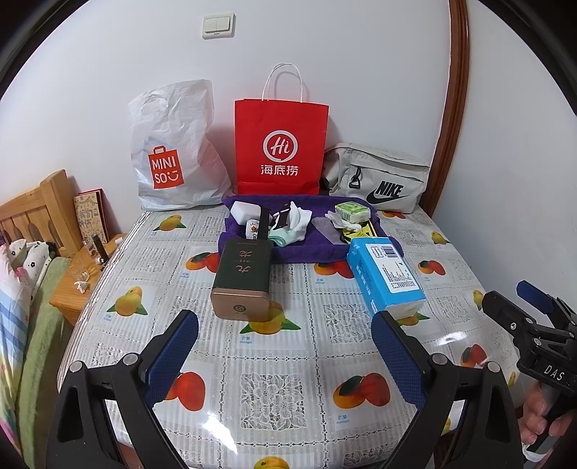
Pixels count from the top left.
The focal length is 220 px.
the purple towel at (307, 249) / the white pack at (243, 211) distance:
5.9 inches.
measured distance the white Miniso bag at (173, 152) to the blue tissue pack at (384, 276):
19.1 inches.
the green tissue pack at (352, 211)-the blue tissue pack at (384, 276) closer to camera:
The blue tissue pack.
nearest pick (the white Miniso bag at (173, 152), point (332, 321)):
Point (332, 321).
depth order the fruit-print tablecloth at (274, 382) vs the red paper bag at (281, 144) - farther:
The red paper bag.
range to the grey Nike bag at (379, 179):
21.9 inches.
